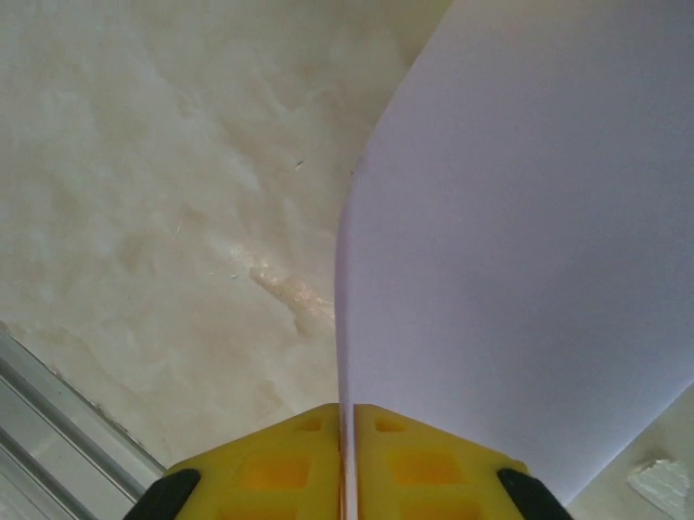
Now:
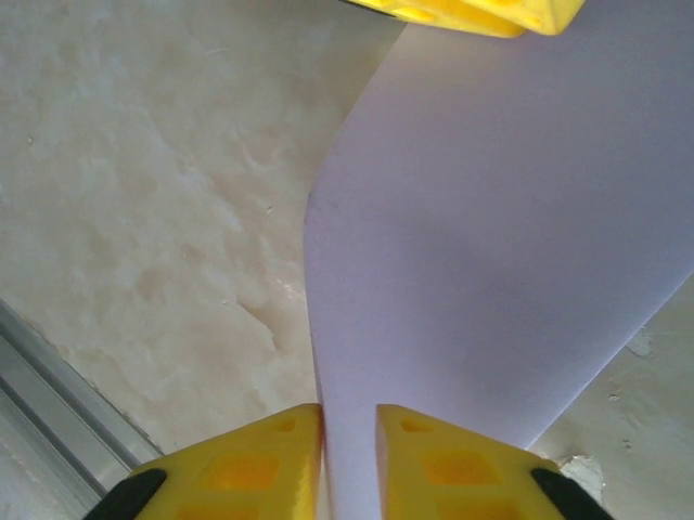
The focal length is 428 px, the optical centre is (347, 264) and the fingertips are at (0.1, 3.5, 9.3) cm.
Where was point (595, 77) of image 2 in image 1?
out of view
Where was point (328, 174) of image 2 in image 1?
[385, 134]
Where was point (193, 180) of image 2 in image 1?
[198, 125]
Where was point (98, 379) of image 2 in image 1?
[61, 365]
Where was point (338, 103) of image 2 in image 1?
[396, 37]
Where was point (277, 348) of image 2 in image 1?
[299, 332]
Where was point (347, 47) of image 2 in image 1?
out of view
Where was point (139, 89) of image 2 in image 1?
[126, 5]
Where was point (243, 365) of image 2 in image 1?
[254, 351]
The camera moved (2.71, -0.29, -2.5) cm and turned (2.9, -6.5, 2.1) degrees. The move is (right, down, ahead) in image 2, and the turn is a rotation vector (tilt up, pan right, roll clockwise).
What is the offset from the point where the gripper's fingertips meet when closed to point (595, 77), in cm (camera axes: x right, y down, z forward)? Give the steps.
Same point in image 1: out of view, so can't triangulate
Depth ≈ 10.9 cm
Right of the camera = (x - centre x) * depth / focal length = (595 - 347) * 10.9 / 428 = 6.3 cm
Down from the camera = (y - centre y) * depth / focal length = (77 - 264) * 10.9 / 428 = -4.8 cm
From the fingertips = (right, down, depth) - fingertips = (6.3, -4.8, 10.9) - (0.1, 3.5, 9.3) = (6.2, -8.3, 1.6) cm
Between the fingers? no
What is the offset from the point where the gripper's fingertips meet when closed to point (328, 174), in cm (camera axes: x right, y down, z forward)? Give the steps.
Same point in image 1: (385, 134)
Lens distortion: small
With the camera's turn undone = (385, 134) rotated by (-2.9, 6.5, -2.1) degrees = (429, 153)
Disparity in x = 429 - 328 = 101 px
Pixels from centre = 429 - 347 = 82 px
Depth = (focal length * move right - pixels from centre * move ahead) / disparity = (428 * 2.71 - 82 * (-2.5)) / 101 = (1159.88 - (-205)) / 101 = 1364.88 / 101 = 13.5 cm
Right of the camera = (x - centre x) * depth / focal length = (328 - 347) * 13.5 / 428 = -0.6 cm
Down from the camera = (y - centre y) * depth / focal length = (174 - 264) * 13.5 / 428 = -2.8 cm
From the fingertips = (right, down, depth) - fingertips = (-0.6, -2.8, 13.5) - (0.1, 3.5, 9.3) = (-0.7, -6.3, 4.2) cm
Between the fingers? no
